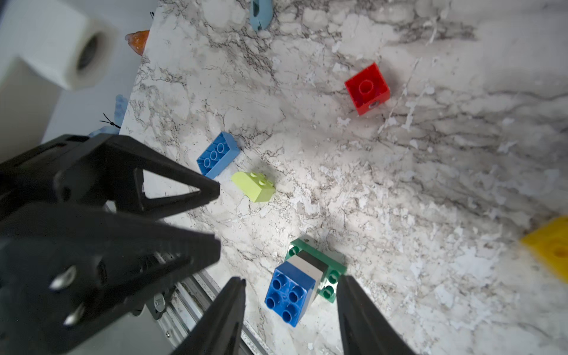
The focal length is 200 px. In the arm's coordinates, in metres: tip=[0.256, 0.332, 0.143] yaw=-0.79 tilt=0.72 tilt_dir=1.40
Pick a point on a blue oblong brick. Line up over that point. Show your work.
Blue oblong brick: pixel (218, 155)
Going straight down, the gripper lands at: (343, 239)
Error right in the picture ≈ -0.168 m
Error up in the picture ≈ 0.096 m
Picture right, in the arm's axes = (cos(yaw), sin(yaw)) = (cos(-0.79), sin(-0.79)) = (0.704, -0.710)
Picture up, in the arm's axes = (-sin(yaw), cos(yaw)) = (0.710, 0.704)
Move = error right × picture right + error up × picture up = -0.168 × (0.704, -0.710) + 0.096 × (0.710, 0.704) = (-0.050, 0.187) m
Target = tip + move = (0.256, 0.332) + (-0.050, 0.187) = (0.206, 0.519) m
Distance to move = √((-0.050)² + 0.187²) = 0.194 m
Lined up to begin with (within 0.02 m)? 0.194 ≥ 0.02, so no
